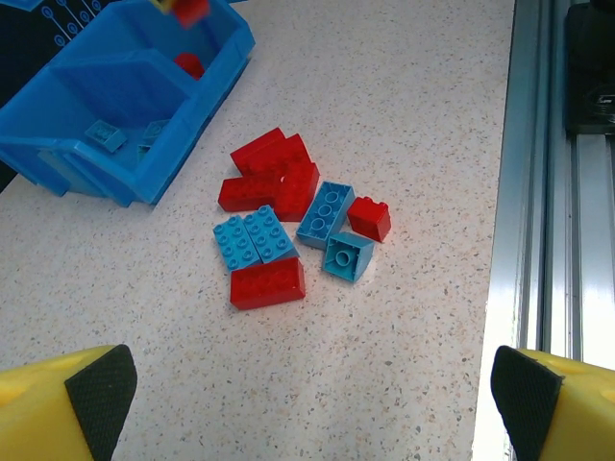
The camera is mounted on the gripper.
The gripper lines up with the light blue brick at x=349, y=252 by moving to the right.
To avoid the light blue lego at x=325, y=216, the gripper should sidestep left.
